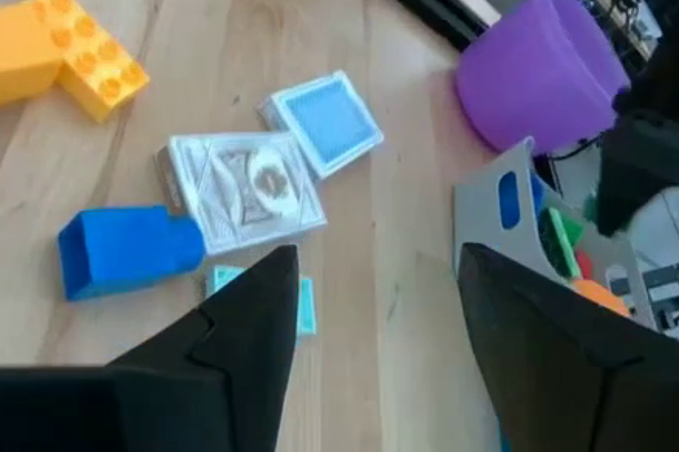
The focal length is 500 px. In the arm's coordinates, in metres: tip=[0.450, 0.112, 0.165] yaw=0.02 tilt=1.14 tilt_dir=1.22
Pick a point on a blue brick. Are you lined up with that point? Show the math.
Blue brick: at (129, 245)
Going straight down, the gripper lands at: (118, 401)
Error right in the image ≈ -0.022 m, after correcting for the viewing angle (in raw pixels, the point is right of the landing spot)
Error up in the image ≈ 0.053 m
Image right, in the arm's axes = (cos(yaw), sin(yaw)) = (cos(0.02), sin(0.02)) = (1.000, 0.020)
Image up, in the arm's axes = (-sin(yaw), cos(yaw)) = (-0.020, 1.000)
Move = error right × image right + error up × image up = -0.022 × (1.000, 0.020) + 0.053 × (-0.020, 1.000) = (-0.023, 0.053) m
Goal = tip + move = (0.450, 0.112) + (-0.023, 0.053) = (0.427, 0.165) m
Length of the move = √((-0.023)² + 0.053²) = 0.058 m
Lined up (within 0.02 m)? 0.058 ≥ 0.02, so no
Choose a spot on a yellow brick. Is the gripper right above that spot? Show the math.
Yellow brick: at (19, 51)
Going straight down, the gripper lands at: (118, 401)
Error right in the image ≈ -0.090 m
Error up in the image ≈ 0.120 m
Image right, in the arm's axes = (cos(yaw), sin(yaw)) = (cos(0.02), sin(0.02)) = (1.000, 0.020)
Image up, in the arm's axes = (-sin(yaw), cos(yaw)) = (-0.020, 1.000)
Move = error right × image right + error up × image up = -0.090 × (1.000, 0.020) + 0.120 × (-0.020, 1.000) = (-0.092, 0.118) m
Goal = tip + move = (0.450, 0.112) + (-0.092, 0.118) = (0.358, 0.230) m
Length of the move = √((-0.092)² + 0.118²) = 0.150 m
Lined up (within 0.02 m)? 0.150 ≥ 0.02, so no
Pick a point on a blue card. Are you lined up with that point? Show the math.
Blue card: at (327, 124)
Going straight down, the gripper lands at: (118, 401)
Error right in the image ≈ 0.089 m
Error up in the image ≈ 0.192 m
Image right, in the arm's axes = (cos(yaw), sin(yaw)) = (cos(0.02), sin(0.02)) = (1.000, 0.020)
Image up, in the arm's axes = (-sin(yaw), cos(yaw)) = (-0.020, 1.000)
Move = error right × image right + error up × image up = 0.089 × (1.000, 0.020) + 0.192 × (-0.020, 1.000) = (0.085, 0.194) m
Goal = tip + move = (0.450, 0.112) + (0.085, 0.194) = (0.535, 0.306) m
Length of the move = √(0.085² + 0.194²) = 0.212 m
Lined up (within 0.02 m)? 0.212 ≥ 0.02, so no
